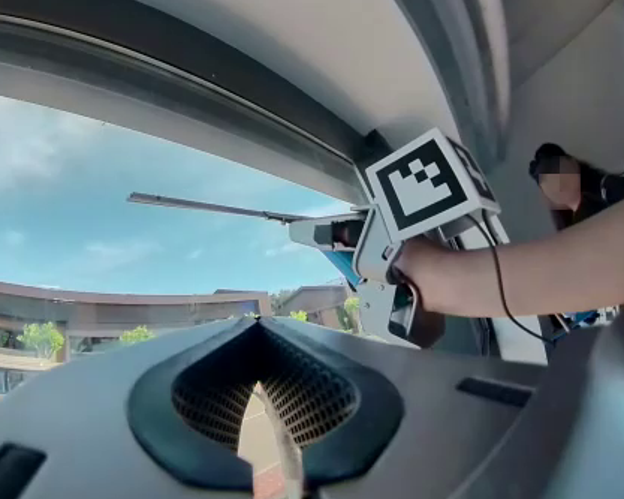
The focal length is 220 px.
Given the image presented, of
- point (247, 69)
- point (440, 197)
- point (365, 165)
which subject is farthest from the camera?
point (365, 165)

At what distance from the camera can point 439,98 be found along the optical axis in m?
0.593

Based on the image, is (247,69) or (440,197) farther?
(247,69)

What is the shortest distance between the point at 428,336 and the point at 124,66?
21.87 inches

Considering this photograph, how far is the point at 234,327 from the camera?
3.64 inches

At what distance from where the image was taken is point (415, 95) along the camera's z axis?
561mm

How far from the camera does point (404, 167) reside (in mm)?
161

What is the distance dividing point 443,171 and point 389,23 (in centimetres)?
45.9

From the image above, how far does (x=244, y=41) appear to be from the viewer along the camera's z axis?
0.304 meters

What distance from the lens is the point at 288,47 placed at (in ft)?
1.130

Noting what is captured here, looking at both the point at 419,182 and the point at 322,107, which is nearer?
the point at 419,182

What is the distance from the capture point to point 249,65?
348mm

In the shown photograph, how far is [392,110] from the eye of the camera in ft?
1.979

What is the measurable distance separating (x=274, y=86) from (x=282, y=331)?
0.504 meters

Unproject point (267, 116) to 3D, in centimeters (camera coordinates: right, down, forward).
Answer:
(-8.9, -29.7, 44.1)

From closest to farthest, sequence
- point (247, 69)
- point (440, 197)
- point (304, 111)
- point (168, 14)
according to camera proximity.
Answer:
1. point (440, 197)
2. point (168, 14)
3. point (247, 69)
4. point (304, 111)

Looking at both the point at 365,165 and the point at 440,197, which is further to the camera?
the point at 365,165

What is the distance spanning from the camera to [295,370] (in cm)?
8.6

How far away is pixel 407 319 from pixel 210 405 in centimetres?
17.0

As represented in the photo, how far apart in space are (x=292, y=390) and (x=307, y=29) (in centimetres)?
52.7

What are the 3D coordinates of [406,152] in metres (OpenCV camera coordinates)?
(0.073, -0.070, 0.160)

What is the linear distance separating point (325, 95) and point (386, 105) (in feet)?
0.670

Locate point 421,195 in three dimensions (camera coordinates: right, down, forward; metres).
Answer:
(0.077, -0.035, 0.153)
